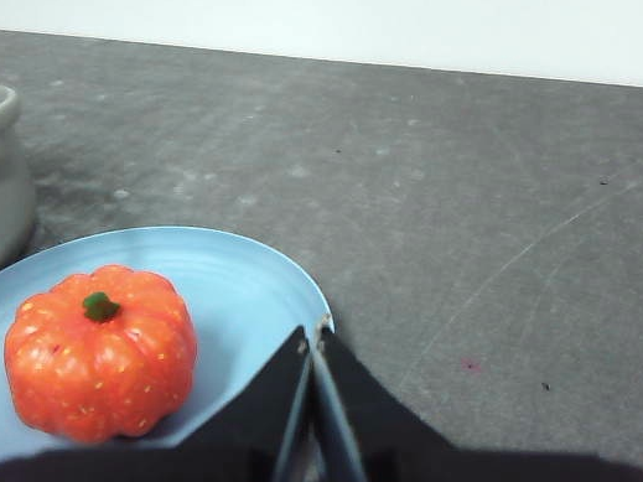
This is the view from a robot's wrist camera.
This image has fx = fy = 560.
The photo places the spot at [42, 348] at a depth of 22.1 cm.
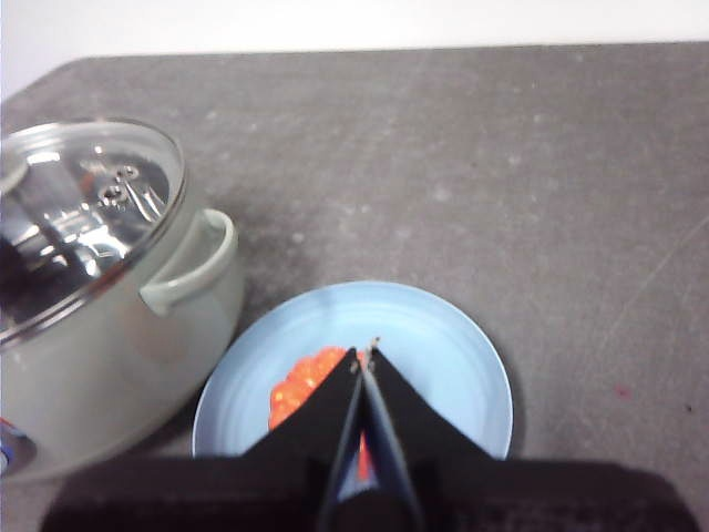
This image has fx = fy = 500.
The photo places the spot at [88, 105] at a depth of 76.9 cm.
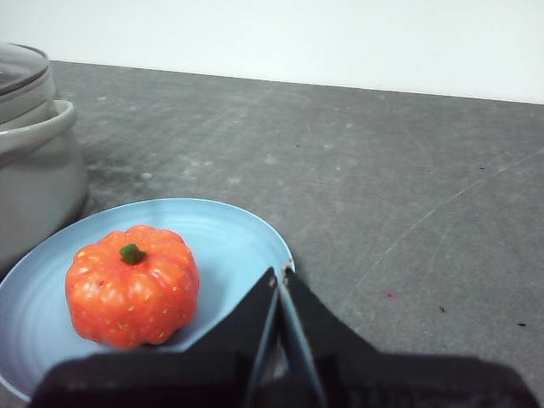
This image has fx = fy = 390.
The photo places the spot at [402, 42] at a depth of 67.1 cm.
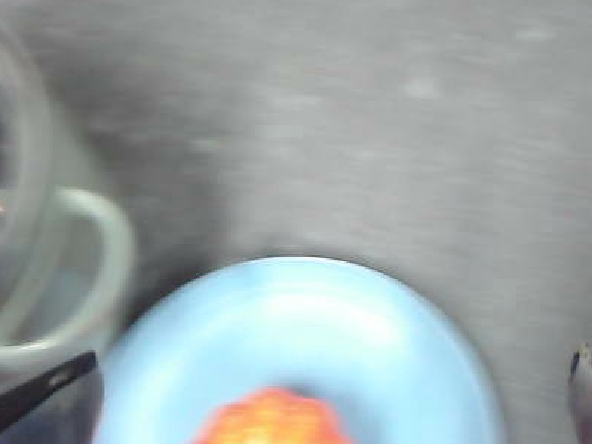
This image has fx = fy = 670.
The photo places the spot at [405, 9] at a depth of 46.6 cm.
